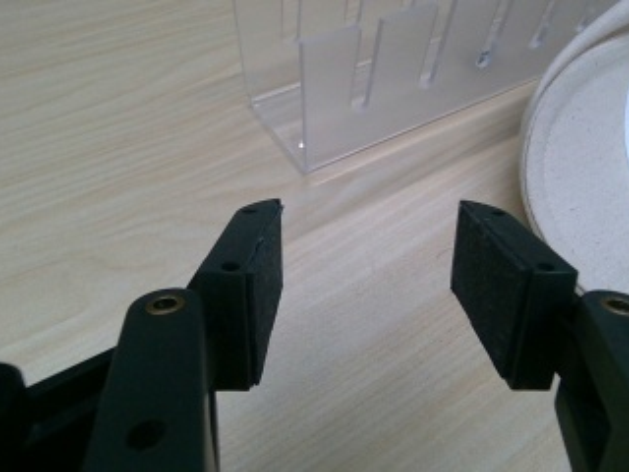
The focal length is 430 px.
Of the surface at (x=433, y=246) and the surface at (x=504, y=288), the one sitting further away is the surface at (x=433, y=246).
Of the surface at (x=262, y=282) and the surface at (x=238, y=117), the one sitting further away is the surface at (x=238, y=117).
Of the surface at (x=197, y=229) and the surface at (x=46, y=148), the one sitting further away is the surface at (x=46, y=148).
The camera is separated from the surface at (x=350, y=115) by 19.1 cm.
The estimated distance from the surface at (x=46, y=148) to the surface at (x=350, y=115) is 15.3 cm.
